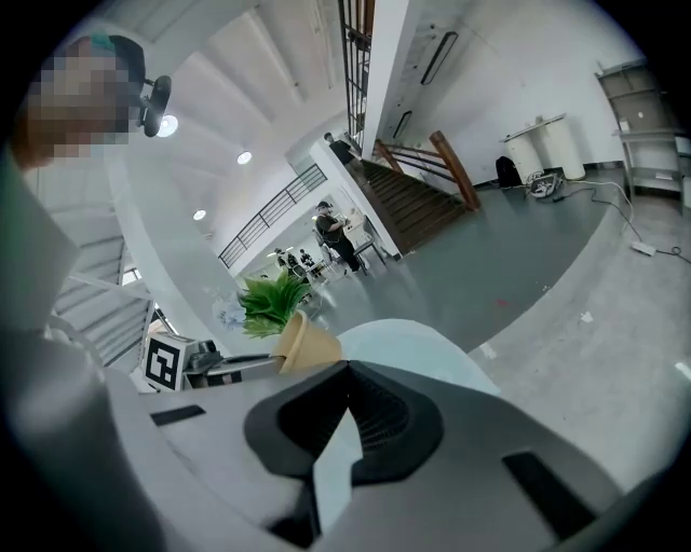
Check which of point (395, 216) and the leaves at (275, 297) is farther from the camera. point (395, 216)
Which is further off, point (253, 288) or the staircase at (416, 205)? staircase at (416, 205)
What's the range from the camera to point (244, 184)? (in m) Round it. 5.1
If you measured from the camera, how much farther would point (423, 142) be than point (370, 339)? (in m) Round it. 2.9
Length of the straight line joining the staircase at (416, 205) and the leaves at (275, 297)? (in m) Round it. 3.0
